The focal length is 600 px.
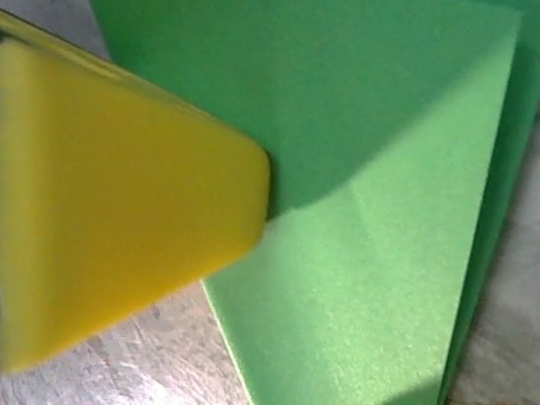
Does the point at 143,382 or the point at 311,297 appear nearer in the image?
the point at 311,297

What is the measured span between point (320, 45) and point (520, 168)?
0.030 meters

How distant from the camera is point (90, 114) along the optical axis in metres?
0.064

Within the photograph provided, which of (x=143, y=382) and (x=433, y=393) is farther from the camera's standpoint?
(x=143, y=382)

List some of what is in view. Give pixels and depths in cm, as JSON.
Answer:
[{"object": "paper", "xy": [386, 156], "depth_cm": 7.2}]

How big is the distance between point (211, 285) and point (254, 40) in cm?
4.0

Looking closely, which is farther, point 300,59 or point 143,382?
point 143,382

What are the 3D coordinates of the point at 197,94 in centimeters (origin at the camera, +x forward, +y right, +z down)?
(9.6, -1.1, -1.7)

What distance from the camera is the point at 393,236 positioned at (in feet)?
0.240

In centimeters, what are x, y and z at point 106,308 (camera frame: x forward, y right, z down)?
(7.0, -1.9, 1.2)

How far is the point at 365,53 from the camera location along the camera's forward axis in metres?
0.073

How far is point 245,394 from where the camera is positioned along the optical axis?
10.2 centimetres

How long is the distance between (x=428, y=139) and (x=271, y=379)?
0.046m

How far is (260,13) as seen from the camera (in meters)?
0.084

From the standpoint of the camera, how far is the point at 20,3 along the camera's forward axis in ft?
0.451

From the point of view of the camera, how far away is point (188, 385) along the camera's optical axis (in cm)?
11.4

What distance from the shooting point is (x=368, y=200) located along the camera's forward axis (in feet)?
0.247

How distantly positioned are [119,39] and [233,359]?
59mm
